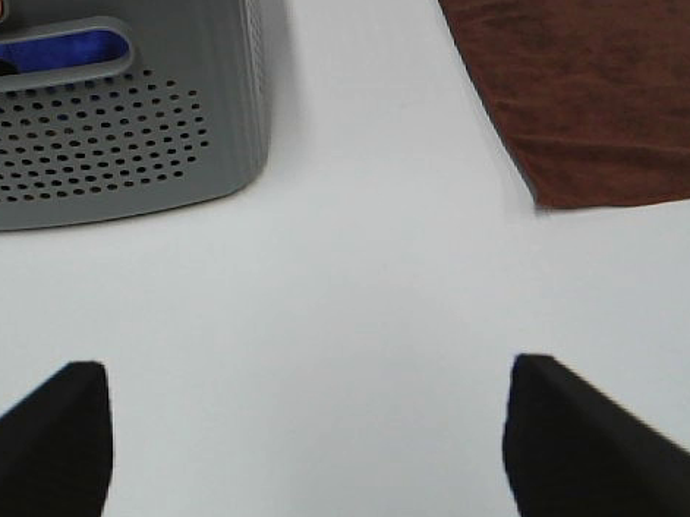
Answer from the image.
Q: Looking at this photo, what's the depth of the spot at pixel column 21, row 381?
A: 39.8 cm
Q: At what distance from the camera does the spot at pixel column 201, row 175 appear?
A: 44.7 cm
Q: the depth at the spot at pixel column 173, row 507?
A: 35.6 cm
Q: Find the real distance, not the image one, between the spot at pixel column 201, row 175 and the spot at pixel column 519, row 273.
A: 20.2 cm
Q: Do you think the spot at pixel column 214, row 472 or the spot at pixel column 519, row 273 is closer to the camera?
A: the spot at pixel column 214, row 472
Q: Based on this photo, what's the distance between the spot at pixel column 160, row 257 and the spot at pixel column 214, row 472?
A: 14.5 cm
